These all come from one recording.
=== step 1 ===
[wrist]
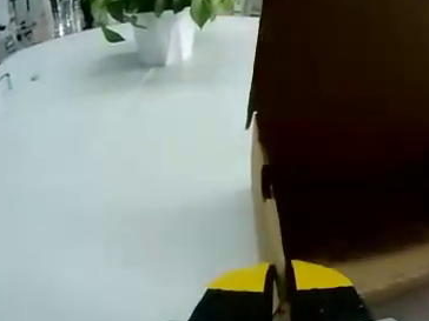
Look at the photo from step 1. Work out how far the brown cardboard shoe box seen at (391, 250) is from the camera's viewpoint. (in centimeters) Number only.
17.1
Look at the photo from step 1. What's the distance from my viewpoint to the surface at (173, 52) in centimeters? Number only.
51.8
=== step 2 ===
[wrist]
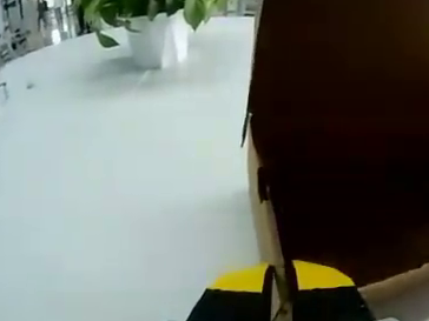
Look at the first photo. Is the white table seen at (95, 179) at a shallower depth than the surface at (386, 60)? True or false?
False
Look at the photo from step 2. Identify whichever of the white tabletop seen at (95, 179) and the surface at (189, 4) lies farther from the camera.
surface at (189, 4)
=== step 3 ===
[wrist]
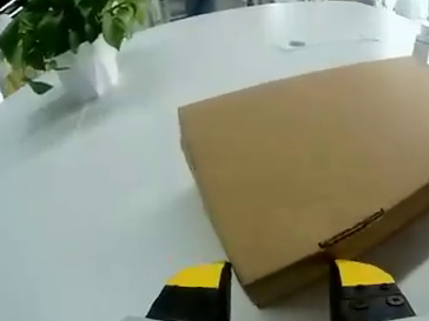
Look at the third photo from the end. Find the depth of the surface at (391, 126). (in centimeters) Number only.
19.3
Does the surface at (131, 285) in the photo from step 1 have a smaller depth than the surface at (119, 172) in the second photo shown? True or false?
True
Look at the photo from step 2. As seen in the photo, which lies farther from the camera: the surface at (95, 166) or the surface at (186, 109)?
surface at (186, 109)
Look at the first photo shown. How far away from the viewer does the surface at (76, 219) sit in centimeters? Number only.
24.5
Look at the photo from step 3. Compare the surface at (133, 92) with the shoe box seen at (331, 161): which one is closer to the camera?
shoe box seen at (331, 161)
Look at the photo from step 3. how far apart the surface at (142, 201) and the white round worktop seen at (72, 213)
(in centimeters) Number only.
10.7
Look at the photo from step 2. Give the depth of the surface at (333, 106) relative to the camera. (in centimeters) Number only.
18.8
